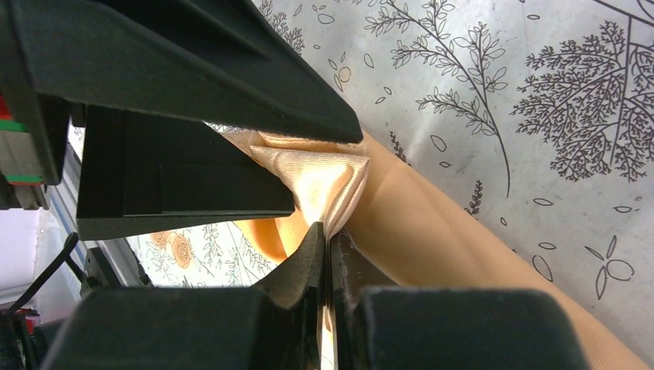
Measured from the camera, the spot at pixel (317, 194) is 12 cm away.
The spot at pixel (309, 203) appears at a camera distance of 13 cm.
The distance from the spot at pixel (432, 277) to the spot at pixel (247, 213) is 7 cm.
